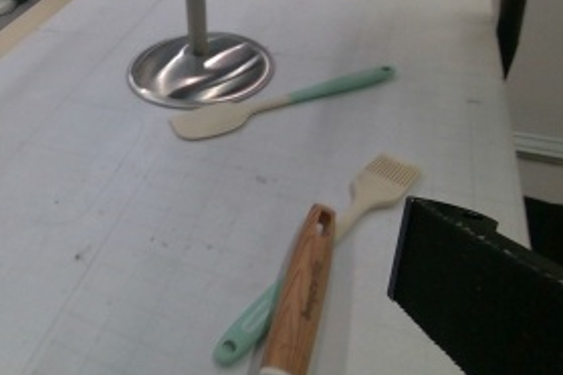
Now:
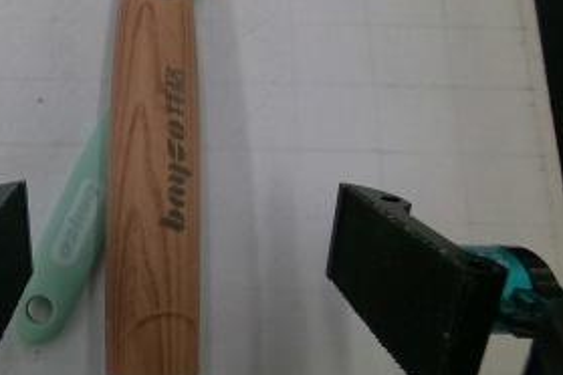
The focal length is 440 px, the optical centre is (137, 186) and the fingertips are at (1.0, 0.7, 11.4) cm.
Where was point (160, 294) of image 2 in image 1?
[293, 338]
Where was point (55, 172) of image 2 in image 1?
[250, 295]
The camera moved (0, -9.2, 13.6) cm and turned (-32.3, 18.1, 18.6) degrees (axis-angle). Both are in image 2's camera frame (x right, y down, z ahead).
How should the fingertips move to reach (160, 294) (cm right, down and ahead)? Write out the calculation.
In image 1: (293, 338)
Lens distortion: small
Corrected for the turn = (293, 338) rotated by (32.3, -18.1, -18.6) degrees = (144, 51)
Shift in y = 51 - 294 = -243 px
Pixels from centre = 51 - 186 = -135 px
Depth = (focal length × move down - pixels from centre × move ahead) / shift = (440 × (-9.2) - (-135) × 13.6) / (-243) = (-4048 - (-1836)) / (-243) = -2212 / (-243) = 9.1 cm
Right of the camera = (x - centre x) × depth / focal length = (160 - 137) × 9.1 / 440 = 0.5 cm
Down from the camera = (y - centre y) × depth / focal length = (294 - 186) × 9.1 / 440 = 2.2 cm
From the fingertips = (right, down, depth) - fingertips = (0.5, 2.2, 9.1) - (1.0, 0.7, 11.4) = (-0.5, 1.5, -2.3) cm
Is that point where the fingertips would close? maybe
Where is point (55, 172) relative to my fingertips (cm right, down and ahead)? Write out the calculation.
In image 1: (250, 295)
Lens distortion: small
Corrected for the turn = (250, 295) rotated by (32.3, -18.1, -18.6) degrees = (96, 23)
Shift in y = 23 - 172 = -149 px
Pixels from centre = 23 - 186 = -163 px
Depth = (focal length × move down - pixels from centre × move ahead) / shift = (440 × (-9.2) - (-163) × 13.6) / (-149) = (-4048 - (-2216.8)) / (-149) = -1831.2 / (-149) = 12.3 cm
Right of the camera = (x - centre x) × depth / focal length = (55 - 137) × 12.3 / 440 = -2.3 cm
Down from the camera = (y - centre y) × depth / focal length = (172 - 186) × 12.3 / 440 = -0.4 cm
From the fingertips = (right, down, depth) - fingertips = (-2.3, -0.4, 12.3) - (1.0, 0.7, 11.4) = (-3.3, -1.1, 0.9) cm
Is that point where the fingertips would close? maybe
